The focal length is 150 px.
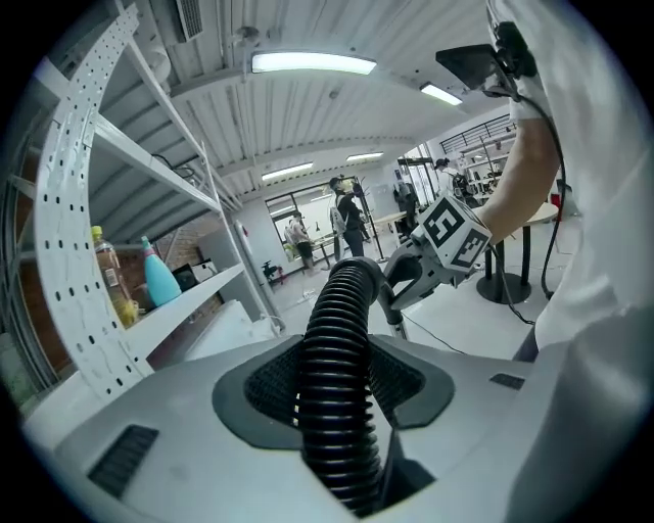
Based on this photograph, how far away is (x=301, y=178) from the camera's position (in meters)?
4.611

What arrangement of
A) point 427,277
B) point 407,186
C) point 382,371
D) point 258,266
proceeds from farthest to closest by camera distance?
point 407,186, point 258,266, point 427,277, point 382,371

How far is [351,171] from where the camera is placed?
5.093m

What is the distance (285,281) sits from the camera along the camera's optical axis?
4.171 meters

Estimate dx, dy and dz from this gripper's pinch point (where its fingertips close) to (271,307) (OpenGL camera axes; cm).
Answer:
(-75.9, -54.4, -172.8)

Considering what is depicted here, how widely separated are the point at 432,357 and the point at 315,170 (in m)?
5.262

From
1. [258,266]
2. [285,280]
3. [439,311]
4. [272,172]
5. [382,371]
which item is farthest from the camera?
[285,280]

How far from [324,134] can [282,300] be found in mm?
3525

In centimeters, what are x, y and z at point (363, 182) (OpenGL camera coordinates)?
(119.8, 290.4, -527.7)

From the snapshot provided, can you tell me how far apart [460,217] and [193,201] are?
999 mm

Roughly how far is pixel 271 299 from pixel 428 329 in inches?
69.39

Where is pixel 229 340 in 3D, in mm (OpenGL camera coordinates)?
(-357, -282, -452)

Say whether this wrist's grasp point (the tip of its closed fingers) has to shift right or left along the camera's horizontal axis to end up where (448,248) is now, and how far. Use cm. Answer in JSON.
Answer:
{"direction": "right", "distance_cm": 13.1}

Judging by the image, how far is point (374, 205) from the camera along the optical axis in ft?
17.868

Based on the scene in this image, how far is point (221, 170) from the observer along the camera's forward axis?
2.307 meters

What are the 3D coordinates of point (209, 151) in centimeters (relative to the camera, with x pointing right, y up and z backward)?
(-196.0, 177.8, -180.9)

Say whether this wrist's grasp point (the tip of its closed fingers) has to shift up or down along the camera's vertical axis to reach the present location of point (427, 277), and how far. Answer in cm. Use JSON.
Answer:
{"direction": "up", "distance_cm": 2.9}

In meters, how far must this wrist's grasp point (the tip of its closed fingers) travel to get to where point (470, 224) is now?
0.171

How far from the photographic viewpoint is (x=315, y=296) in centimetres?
259.6

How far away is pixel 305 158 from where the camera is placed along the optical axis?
3457 mm

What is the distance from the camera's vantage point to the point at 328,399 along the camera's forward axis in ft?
0.231

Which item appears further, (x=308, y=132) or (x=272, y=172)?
(x=272, y=172)

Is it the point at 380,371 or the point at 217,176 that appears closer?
the point at 380,371

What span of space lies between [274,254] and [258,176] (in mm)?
2272

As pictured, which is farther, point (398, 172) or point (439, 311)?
point (398, 172)

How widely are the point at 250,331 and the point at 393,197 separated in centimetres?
648.3

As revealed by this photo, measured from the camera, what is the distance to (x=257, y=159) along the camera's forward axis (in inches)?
99.43
